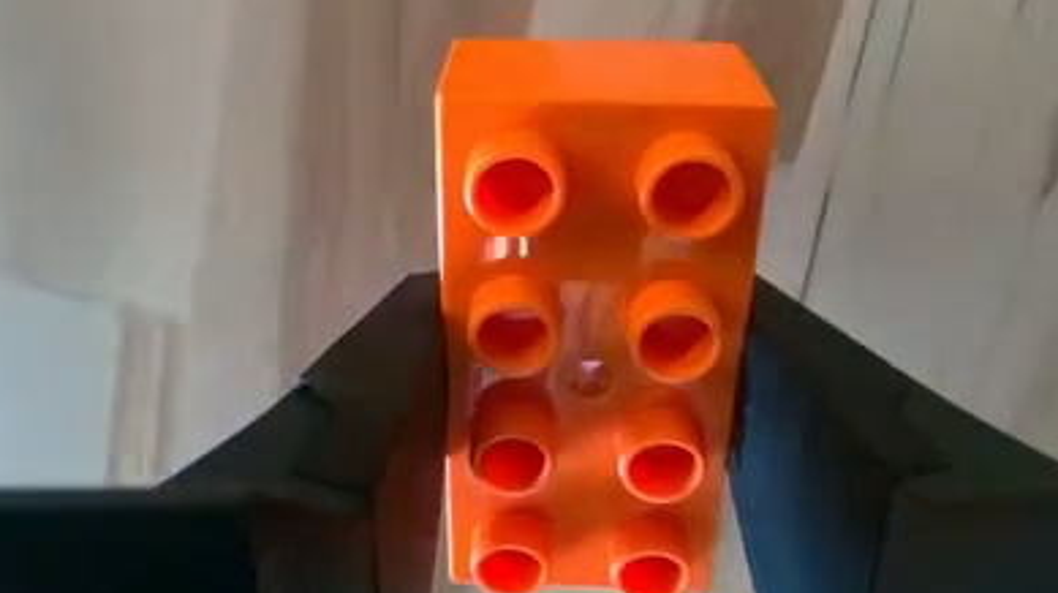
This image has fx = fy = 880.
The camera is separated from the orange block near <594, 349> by 8.9 cm.
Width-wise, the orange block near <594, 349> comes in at 3.0 cm.
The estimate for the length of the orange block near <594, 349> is 6.2 cm.
